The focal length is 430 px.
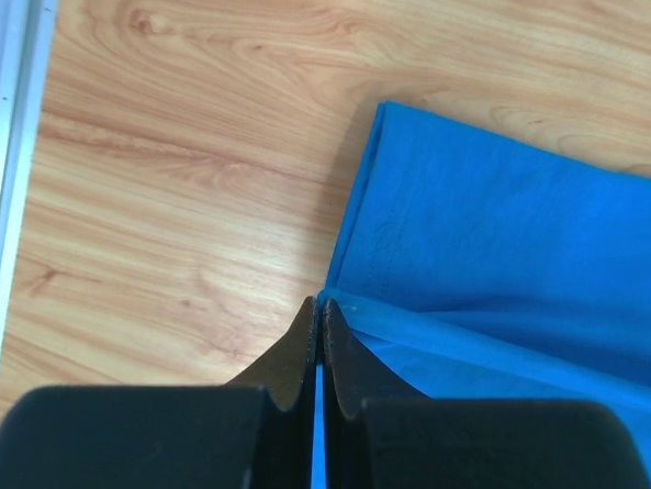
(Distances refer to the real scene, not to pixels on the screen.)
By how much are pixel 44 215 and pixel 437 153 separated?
0.182m

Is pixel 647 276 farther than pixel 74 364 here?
No

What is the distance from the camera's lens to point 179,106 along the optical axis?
188mm

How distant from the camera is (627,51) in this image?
0.175 metres

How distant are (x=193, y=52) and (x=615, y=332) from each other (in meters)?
0.221

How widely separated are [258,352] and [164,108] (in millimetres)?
119

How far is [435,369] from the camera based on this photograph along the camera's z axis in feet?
0.647

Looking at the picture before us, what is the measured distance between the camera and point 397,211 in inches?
7.29

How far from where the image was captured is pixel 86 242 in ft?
0.657

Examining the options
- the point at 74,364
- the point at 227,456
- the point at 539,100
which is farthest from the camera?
the point at 74,364

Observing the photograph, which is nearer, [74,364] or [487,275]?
[487,275]

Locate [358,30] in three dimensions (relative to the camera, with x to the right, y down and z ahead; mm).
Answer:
(14, -89, 179)

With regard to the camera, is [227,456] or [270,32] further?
[270,32]

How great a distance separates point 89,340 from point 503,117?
0.717 ft

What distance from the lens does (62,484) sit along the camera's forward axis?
0.028 meters

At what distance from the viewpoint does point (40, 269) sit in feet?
0.668

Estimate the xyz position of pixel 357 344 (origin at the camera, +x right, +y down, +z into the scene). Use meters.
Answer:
(0.008, 0.025, 0.105)

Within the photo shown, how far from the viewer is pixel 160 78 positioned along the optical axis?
0.187 meters

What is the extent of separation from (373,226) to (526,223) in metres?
0.066

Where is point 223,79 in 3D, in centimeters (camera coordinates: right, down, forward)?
(-4.4, -7.1, 18.5)

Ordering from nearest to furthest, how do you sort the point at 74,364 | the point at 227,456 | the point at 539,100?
1. the point at 227,456
2. the point at 539,100
3. the point at 74,364

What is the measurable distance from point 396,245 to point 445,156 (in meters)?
0.042

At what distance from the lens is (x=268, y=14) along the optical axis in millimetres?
180
